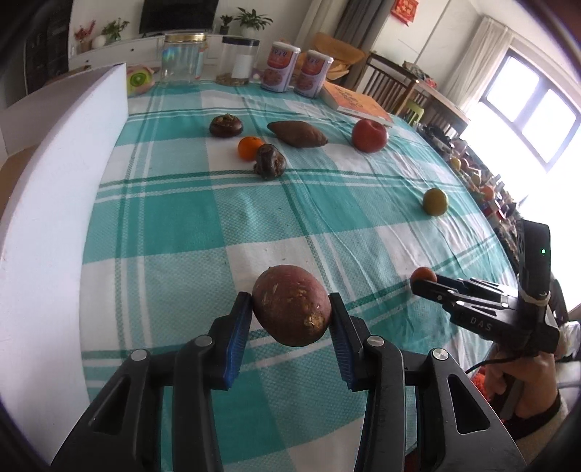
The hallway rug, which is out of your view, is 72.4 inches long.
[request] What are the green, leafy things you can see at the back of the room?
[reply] They are potted plants.
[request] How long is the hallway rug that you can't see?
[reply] The hallway rug is 72.4 inches long.
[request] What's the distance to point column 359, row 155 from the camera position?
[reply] 14 inches.
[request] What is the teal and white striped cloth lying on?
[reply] The striped cloth is lying on the table.
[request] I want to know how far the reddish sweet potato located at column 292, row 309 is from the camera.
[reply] 4 inches.
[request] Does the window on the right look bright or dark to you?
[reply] It looks very bright, almost washed out to white.
